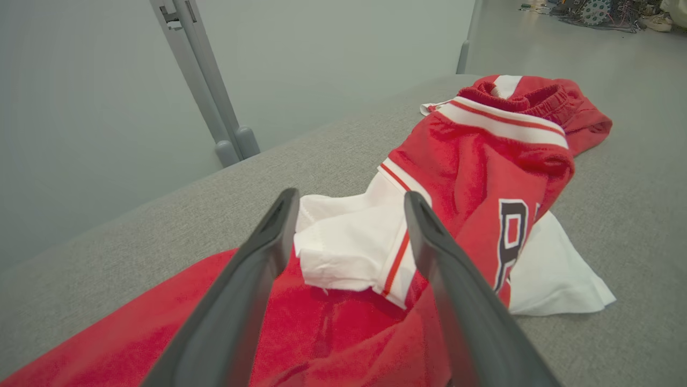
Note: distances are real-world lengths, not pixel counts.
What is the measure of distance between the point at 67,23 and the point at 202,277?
0.435 meters

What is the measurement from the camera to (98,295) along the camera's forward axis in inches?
7.29

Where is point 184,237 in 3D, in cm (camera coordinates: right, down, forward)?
(-13.7, 4.6, 22.3)

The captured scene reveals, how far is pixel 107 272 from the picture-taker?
0.202 meters

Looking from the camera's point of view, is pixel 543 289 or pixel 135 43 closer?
pixel 543 289

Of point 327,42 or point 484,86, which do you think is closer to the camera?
point 484,86

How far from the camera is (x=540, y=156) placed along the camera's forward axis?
15.0 centimetres

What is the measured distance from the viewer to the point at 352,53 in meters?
0.686

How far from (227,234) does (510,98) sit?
14.21 inches

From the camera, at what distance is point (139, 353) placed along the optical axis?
5.35 inches

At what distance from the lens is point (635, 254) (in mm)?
190

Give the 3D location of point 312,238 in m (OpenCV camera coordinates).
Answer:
(-0.018, 0.031, 0.152)

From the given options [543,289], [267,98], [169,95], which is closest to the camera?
[543,289]

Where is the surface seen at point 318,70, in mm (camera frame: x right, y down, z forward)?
(-61, -280, 644)

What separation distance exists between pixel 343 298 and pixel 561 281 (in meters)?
0.137

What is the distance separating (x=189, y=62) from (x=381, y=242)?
0.496 metres

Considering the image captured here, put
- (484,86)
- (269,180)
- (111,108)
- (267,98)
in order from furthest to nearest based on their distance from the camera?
(267,98)
(111,108)
(484,86)
(269,180)

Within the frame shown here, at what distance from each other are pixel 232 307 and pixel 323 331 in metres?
0.113

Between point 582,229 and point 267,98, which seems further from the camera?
point 267,98

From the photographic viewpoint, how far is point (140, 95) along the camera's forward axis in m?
0.434

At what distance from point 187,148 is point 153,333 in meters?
0.462

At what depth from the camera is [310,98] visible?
67.3 centimetres

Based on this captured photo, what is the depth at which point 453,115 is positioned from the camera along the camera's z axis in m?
0.192
